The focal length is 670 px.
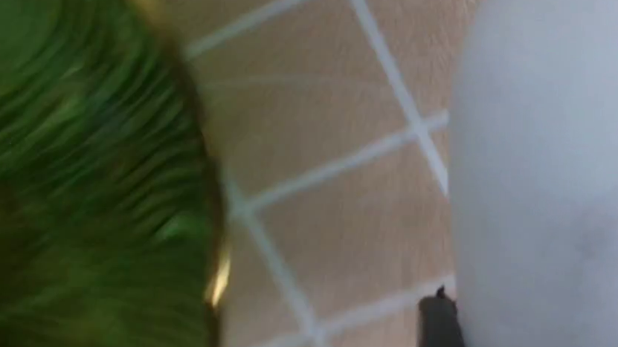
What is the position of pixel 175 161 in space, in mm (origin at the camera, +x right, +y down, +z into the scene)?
(-35, -3, 179)

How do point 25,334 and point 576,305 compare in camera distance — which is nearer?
point 576,305

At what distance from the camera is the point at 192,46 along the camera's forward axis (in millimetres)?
177

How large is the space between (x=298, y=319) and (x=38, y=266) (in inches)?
2.90

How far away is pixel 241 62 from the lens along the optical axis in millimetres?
177

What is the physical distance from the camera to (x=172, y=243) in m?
0.183

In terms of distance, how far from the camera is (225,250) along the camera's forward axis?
0.622 ft

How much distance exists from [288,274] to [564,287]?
113 millimetres

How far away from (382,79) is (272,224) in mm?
50

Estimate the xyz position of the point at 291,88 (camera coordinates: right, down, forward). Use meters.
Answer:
(-0.004, -0.022, 0.177)

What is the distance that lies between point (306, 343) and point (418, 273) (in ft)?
0.127

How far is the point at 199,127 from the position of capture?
0.593ft

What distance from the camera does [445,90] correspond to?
0.172 m

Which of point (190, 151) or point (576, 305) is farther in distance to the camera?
point (190, 151)

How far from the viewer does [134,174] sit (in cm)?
18.1

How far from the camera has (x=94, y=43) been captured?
0.176m

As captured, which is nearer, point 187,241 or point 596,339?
point 596,339

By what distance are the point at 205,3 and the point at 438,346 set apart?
11.5 cm

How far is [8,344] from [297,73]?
11.4cm

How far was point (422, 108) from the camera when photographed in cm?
17.3

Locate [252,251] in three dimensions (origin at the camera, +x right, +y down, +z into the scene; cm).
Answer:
(-1.6, 2.2, 19.0)
